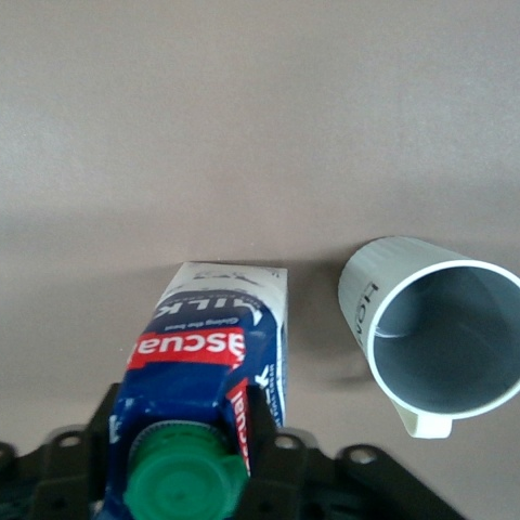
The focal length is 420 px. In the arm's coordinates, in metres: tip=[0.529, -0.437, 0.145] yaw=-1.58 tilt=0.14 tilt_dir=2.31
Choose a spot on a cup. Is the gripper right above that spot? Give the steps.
Cup: at (449, 327)
Going straight down, the gripper lands at: (186, 423)
Offset right in the image ≈ 0.151 m
Offset up in the image ≈ 0.000 m
Image right, in the arm's axes = (cos(yaw), sin(yaw)) = (cos(-1.58), sin(-1.58)) = (-0.009, -1.000)
Image up, in the arm's axes = (-sin(yaw), cos(yaw)) = (1.000, -0.009)
Move = offset right × image right + offset up × image up = 0.151 × (-0.009, -1.000) + 0.000 × (1.000, -0.009) = (-0.001, -0.151) m
New position = tip + move = (0.529, -0.437) + (-0.001, -0.151) = (0.528, -0.588) m
Length of the move = √((-0.001)² + (-0.151)²) = 0.151 m
Lined up (within 0.02 m)? 0.151 ≥ 0.02, so no
